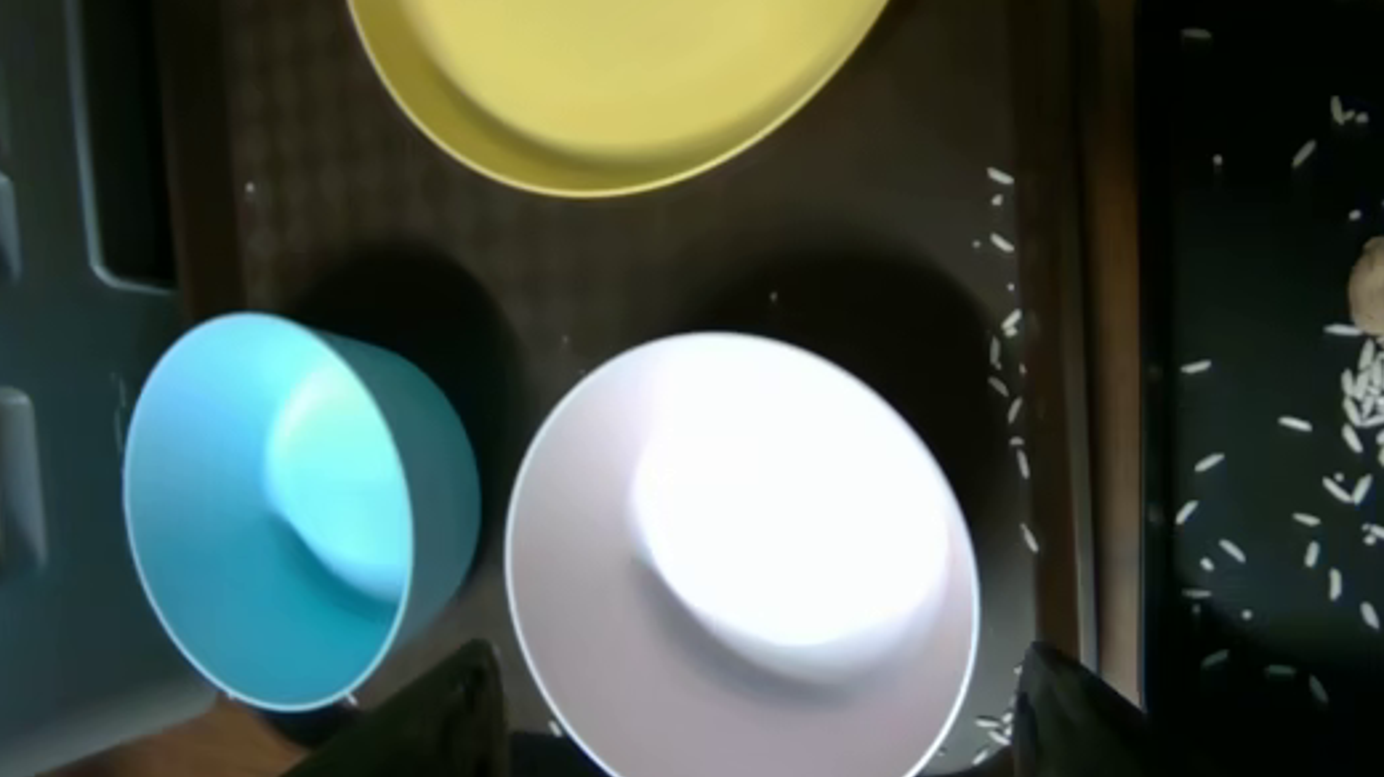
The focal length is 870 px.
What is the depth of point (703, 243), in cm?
24.8
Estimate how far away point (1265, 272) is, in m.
0.20
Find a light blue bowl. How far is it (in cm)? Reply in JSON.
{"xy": [299, 456], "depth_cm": 30.5}
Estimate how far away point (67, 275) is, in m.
0.29
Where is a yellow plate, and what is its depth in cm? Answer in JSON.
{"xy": [594, 54], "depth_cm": 25.5}
